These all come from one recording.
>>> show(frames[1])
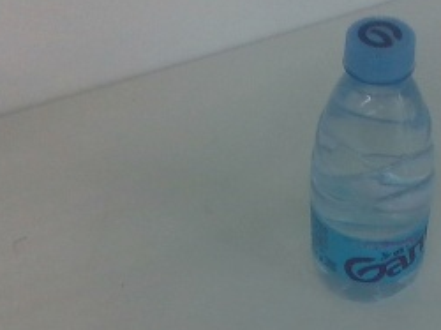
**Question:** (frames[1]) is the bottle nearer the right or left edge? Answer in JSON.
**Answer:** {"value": "right"}

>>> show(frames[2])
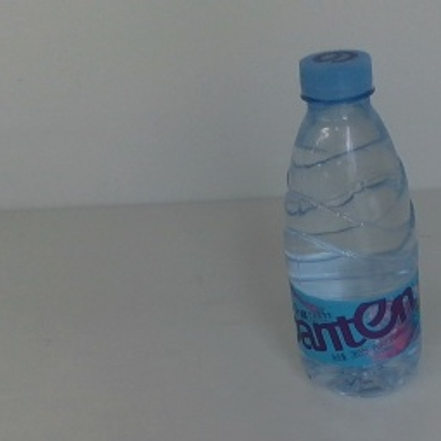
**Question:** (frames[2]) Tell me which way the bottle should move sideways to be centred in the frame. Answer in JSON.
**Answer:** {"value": "left"}

